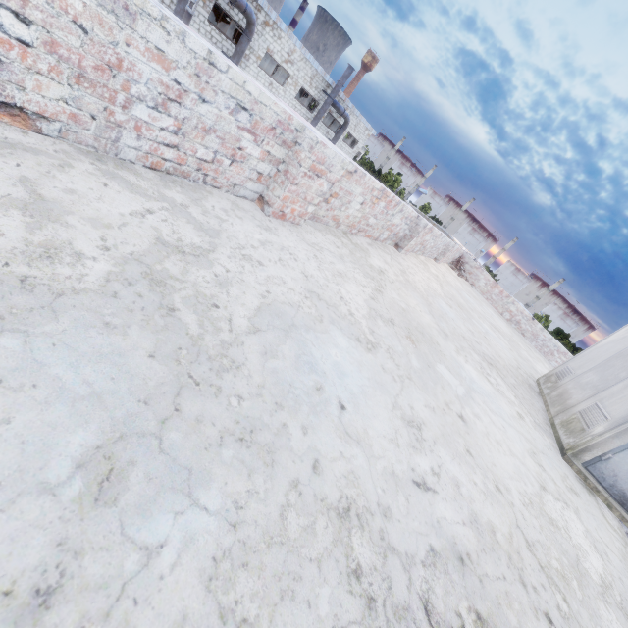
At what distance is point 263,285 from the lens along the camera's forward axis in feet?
6.64

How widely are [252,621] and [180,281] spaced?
1.29 m

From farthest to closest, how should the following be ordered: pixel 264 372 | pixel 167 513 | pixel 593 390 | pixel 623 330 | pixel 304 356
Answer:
pixel 623 330 → pixel 593 390 → pixel 304 356 → pixel 264 372 → pixel 167 513

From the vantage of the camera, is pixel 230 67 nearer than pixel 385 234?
Yes

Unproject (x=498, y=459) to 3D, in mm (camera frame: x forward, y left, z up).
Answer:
(2580, -1520, -1197)

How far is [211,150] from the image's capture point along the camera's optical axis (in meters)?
2.27

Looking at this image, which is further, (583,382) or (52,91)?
(583,382)

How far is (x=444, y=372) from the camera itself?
3.20m

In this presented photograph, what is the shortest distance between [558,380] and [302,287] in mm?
6202

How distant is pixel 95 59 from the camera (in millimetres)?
1505

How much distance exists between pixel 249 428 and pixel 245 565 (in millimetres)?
424

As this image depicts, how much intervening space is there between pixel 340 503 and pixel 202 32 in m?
25.3

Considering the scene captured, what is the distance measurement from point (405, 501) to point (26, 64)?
2621 millimetres

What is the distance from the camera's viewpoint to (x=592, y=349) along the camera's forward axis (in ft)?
20.5

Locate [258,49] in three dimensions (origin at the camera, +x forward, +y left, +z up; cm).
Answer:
(2112, 373, 1779)

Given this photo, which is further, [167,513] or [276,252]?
[276,252]

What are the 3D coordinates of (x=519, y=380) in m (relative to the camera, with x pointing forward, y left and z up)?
(5.70, -3.73, -1.20)

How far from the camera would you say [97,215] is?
1.47 metres

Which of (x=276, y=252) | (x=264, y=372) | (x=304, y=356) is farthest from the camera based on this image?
(x=276, y=252)

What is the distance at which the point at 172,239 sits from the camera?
5.63ft

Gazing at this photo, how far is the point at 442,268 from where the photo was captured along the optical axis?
10641 millimetres

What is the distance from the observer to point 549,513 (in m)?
2.51

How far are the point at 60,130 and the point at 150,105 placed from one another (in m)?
0.48
